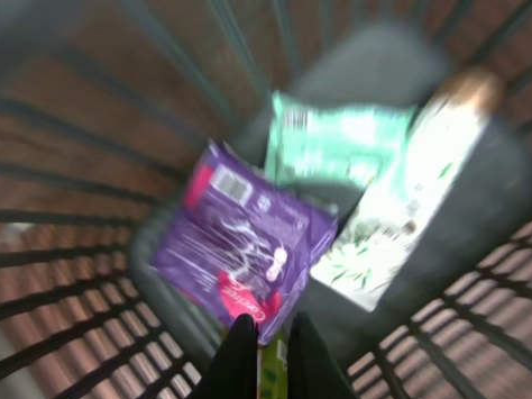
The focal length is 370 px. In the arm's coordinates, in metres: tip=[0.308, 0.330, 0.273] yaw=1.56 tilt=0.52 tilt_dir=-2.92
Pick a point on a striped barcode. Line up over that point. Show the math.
Striped barcode: at (228, 183)
Going straight down, the gripper lands at: (296, 257)
Offset right in the image ≈ -0.057 m
Offset up in the image ≈ 0.059 m
Image right, in the arm's axes = (cos(yaw), sin(yaw)) = (cos(1.56), sin(1.56)) = (0.011, 1.000)
Image up, in the arm's axes = (-sin(yaw), cos(yaw)) = (-1.000, 0.011)
Move = offset right × image right + offset up × image up = -0.057 × (0.011, 1.000) + 0.059 × (-1.000, 0.011) = (-0.060, -0.056) m
Target = tip + move = (0.308, 0.330) + (-0.060, -0.056) = (0.248, 0.274) m
Length of the move = √((-0.060)² + (-0.056)²) = 0.082 m
Lined up to begin with (within 0.02 m)? 0.082 ≥ 0.02, so no
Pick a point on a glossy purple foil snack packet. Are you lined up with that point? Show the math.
Glossy purple foil snack packet: at (248, 237)
Going straight down, the gripper lands at: (296, 257)
Offset right in the image ≈ -0.039 m
Offset up in the image ≈ 0.016 m
Image right, in the arm's axes = (cos(yaw), sin(yaw)) = (cos(1.56), sin(1.56)) = (0.011, 1.000)
Image up, in the arm's axes = (-sin(yaw), cos(yaw)) = (-1.000, 0.011)
Move = offset right × image right + offset up × image up = -0.039 × (0.011, 1.000) + 0.016 × (-1.000, 0.011) = (-0.016, -0.039) m
Target = tip + move = (0.308, 0.330) + (-0.016, -0.039) = (0.292, 0.291) m
Length of the move = √((-0.016)² + (-0.039)²) = 0.042 m
Lined up (within 0.02 m)? 0.042 ≥ 0.02, so no
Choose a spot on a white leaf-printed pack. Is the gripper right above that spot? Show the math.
White leaf-printed pack: at (360, 264)
Going straight down, the gripper lands at: (296, 257)
Offset right in the image ≈ 0.053 m
Offset up in the image ≈ -0.006 m
Image right, in the arm's axes = (cos(yaw), sin(yaw)) = (cos(1.56), sin(1.56)) = (0.011, 1.000)
Image up, in the arm's axes = (-sin(yaw), cos(yaw)) = (-1.000, 0.011)
Move = offset right × image right + offset up × image up = 0.053 × (0.011, 1.000) + (-0.006) × (-1.000, 0.011) = (0.007, 0.053) m
Target = tip + move = (0.308, 0.330) + (0.007, 0.053) = (0.315, 0.383) m
Length of the move = √(0.007² + 0.053²) = 0.053 m
Lined up (within 0.02 m)? 0.053 ≥ 0.02, so no
